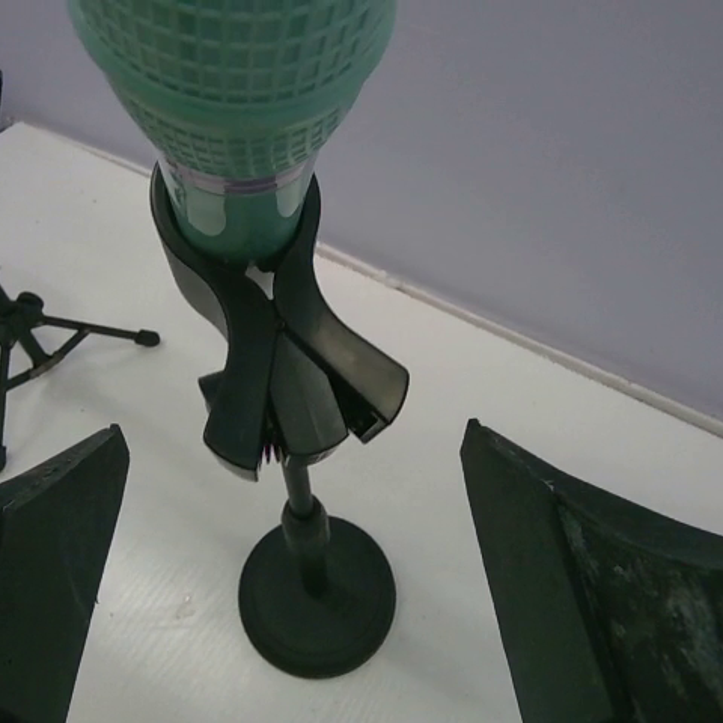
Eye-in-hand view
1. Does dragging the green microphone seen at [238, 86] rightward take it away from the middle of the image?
No
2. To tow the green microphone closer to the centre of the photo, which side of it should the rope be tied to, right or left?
Right
